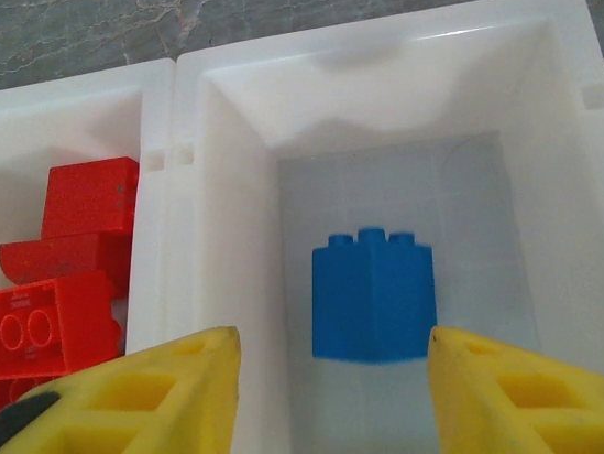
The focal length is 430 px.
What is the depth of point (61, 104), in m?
0.14
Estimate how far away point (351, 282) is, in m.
0.14
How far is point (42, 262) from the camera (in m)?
0.17
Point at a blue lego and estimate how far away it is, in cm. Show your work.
Position in the image: (371, 298)
Edges: (374, 228), (374, 363)
Size in pixels = 363 - 228 = 135 px
Real size: about 4.4 cm
Depth = focal length * real size / size in pixels = 430 * 4.4 / 135 = 14.0 cm
